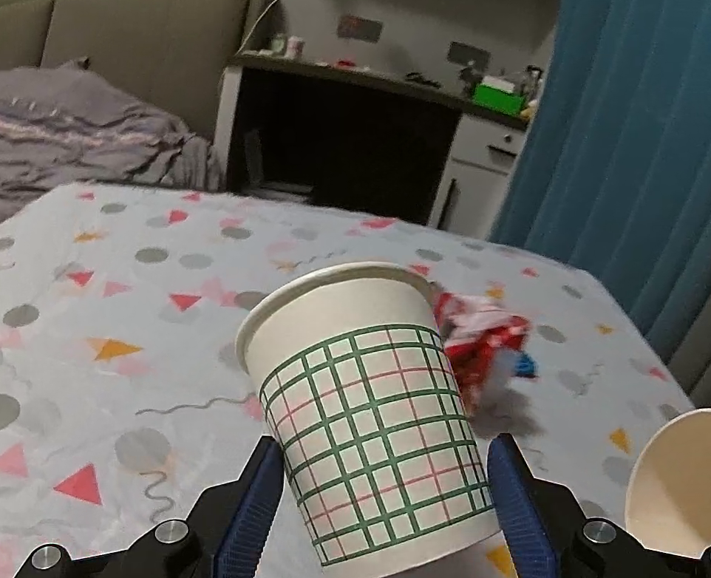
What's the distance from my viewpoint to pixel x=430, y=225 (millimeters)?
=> 1468 millimeters
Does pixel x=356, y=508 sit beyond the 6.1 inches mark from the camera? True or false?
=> false
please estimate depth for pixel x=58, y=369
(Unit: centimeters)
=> 25.4 centimeters
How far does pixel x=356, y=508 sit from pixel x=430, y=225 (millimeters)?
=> 1420 millimeters
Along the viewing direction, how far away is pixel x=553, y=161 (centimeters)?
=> 112.5 centimeters
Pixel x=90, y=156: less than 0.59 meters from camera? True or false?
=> false
